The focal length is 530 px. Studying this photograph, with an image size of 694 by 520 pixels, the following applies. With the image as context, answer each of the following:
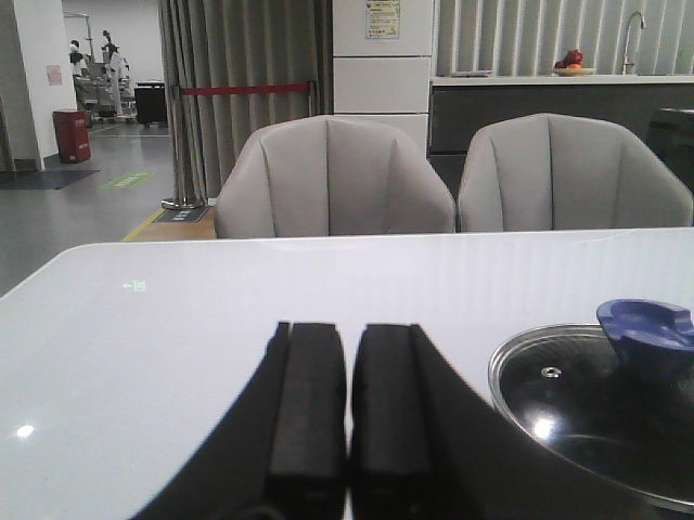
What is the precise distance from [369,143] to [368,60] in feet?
7.124

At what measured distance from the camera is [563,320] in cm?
59.2

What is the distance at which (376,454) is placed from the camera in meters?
0.081

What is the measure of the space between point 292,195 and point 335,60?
2251 mm

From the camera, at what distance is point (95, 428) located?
1.377ft

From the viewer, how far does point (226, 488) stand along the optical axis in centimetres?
6.6

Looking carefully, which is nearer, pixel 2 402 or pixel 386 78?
pixel 2 402

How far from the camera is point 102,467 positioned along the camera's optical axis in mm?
379

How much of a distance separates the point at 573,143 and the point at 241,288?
2.828 ft

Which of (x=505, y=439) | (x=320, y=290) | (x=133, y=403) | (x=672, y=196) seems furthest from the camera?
(x=672, y=196)

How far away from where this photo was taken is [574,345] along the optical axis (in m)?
0.346

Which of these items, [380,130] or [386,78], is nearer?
[380,130]

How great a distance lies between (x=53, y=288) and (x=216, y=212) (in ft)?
1.277

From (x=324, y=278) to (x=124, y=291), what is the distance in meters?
0.254

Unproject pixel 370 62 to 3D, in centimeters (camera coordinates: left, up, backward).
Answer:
(-13.3, 102.9, -315.8)

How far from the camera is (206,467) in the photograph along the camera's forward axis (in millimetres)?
69

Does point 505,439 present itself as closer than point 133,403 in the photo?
Yes

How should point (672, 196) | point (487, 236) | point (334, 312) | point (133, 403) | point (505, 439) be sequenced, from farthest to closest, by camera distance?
point (672, 196), point (487, 236), point (334, 312), point (133, 403), point (505, 439)

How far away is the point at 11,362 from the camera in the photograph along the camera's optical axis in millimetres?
514

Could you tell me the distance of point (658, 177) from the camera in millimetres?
1100

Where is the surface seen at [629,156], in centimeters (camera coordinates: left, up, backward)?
(-60.2, 17.0, -114.6)

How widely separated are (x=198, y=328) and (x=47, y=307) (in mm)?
201

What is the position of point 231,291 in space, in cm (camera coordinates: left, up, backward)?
(14.7, -7.1, -67.3)
